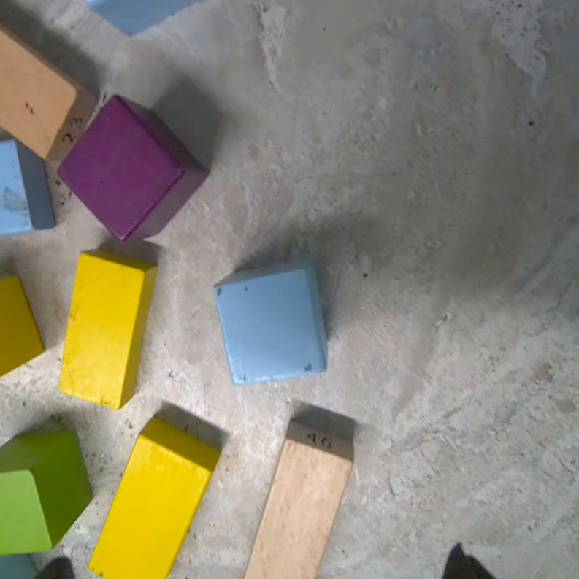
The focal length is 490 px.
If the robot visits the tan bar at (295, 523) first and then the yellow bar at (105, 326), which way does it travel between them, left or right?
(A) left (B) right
A
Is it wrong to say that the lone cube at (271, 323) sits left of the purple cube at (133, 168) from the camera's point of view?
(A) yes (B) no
A
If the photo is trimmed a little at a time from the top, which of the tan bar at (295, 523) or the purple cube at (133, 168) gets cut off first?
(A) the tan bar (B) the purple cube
B
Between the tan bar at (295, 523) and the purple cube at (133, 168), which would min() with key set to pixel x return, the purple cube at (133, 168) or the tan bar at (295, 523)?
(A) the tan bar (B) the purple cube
B
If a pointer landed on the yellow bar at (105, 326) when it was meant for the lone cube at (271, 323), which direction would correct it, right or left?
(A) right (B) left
A
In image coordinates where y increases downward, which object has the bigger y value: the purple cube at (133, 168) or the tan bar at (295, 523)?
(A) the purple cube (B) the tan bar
B
